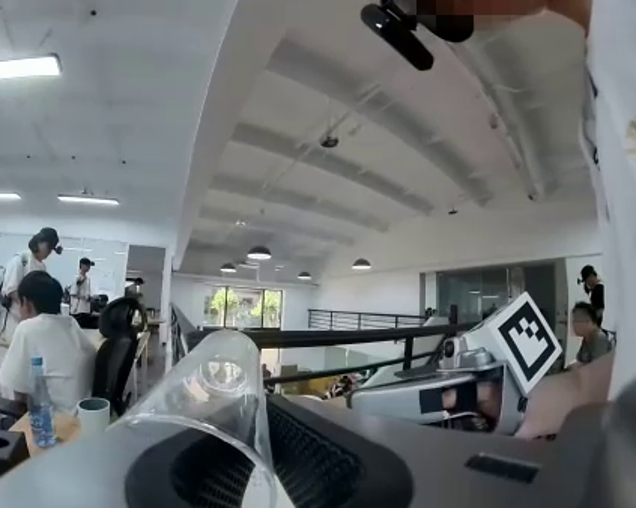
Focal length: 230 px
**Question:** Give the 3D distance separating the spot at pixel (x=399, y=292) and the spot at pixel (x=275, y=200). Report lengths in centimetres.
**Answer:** Close to 428.0 cm.

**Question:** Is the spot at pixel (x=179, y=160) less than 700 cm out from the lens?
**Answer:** yes

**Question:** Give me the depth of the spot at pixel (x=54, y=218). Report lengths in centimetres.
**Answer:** I'd estimate 279.7 cm.

